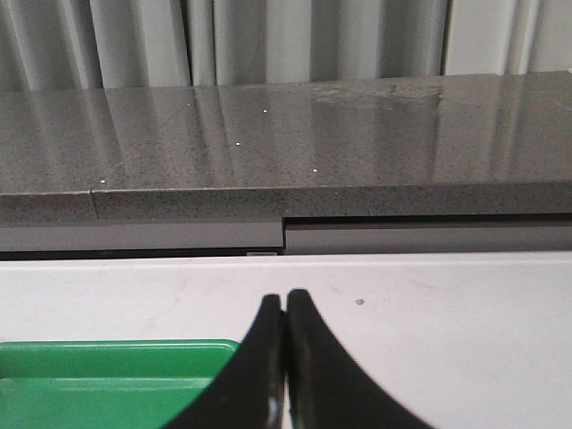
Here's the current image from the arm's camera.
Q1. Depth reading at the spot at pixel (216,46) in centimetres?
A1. 106.6

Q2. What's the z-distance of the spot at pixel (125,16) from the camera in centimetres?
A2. 107.3

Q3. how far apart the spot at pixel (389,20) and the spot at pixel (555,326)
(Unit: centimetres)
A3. 81.1

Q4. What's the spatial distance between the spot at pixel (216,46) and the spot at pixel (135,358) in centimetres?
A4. 84.8

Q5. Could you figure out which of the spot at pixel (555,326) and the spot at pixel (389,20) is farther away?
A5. spot at pixel (389,20)

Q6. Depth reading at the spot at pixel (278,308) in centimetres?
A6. 10.3

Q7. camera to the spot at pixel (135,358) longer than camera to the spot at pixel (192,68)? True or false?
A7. false

